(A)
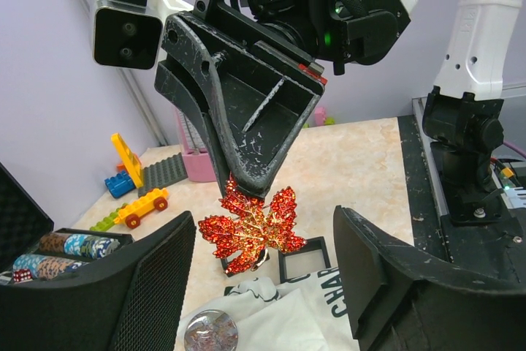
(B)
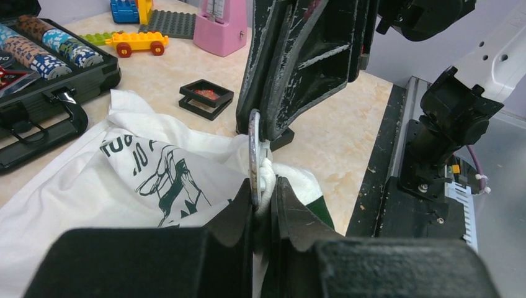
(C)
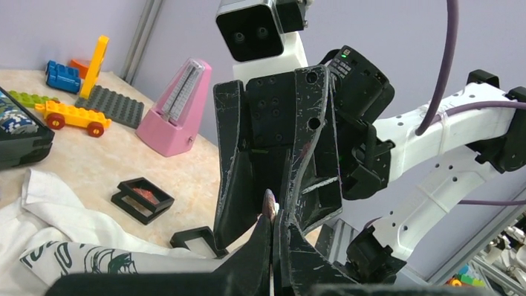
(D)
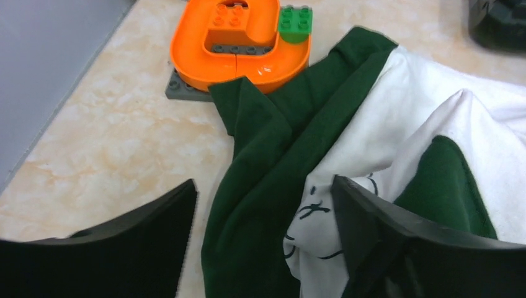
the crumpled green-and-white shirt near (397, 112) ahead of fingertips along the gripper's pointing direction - 6 cm.
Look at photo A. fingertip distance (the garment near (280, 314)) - 19 cm.
